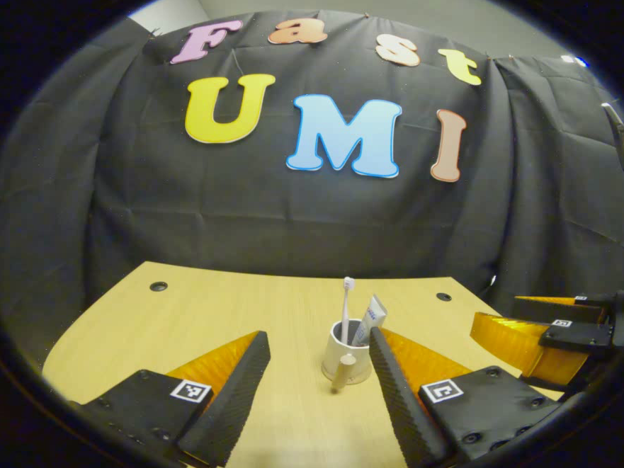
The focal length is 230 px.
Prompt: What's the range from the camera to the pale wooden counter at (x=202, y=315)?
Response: Roughly 18.7 inches from the viewpoint.

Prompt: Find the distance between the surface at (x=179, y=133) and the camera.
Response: Its depth is about 23.8 inches.

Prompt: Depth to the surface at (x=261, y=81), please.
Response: The depth is 22.2 inches.

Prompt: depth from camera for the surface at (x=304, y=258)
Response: Somewhere near 29.8 inches.

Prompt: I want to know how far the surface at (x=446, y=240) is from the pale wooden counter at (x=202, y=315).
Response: Close to 32.3 inches.

